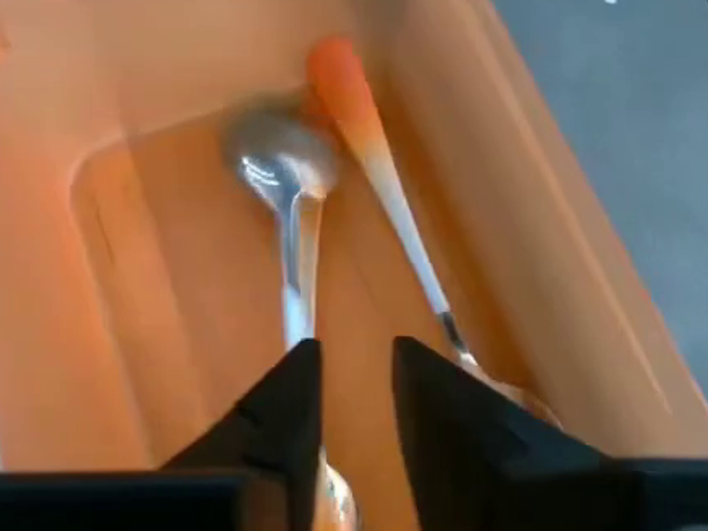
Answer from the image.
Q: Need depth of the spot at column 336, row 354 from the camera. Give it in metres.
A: 0.164 metres
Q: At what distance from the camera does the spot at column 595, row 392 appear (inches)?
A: 5.5 inches
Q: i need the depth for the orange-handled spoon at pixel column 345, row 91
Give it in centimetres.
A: 17.2 centimetres
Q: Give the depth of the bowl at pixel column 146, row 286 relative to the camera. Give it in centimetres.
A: 16.2 centimetres
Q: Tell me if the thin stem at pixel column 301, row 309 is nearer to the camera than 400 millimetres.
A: yes
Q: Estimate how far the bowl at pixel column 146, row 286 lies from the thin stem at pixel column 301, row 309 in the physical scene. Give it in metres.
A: 0.050 metres
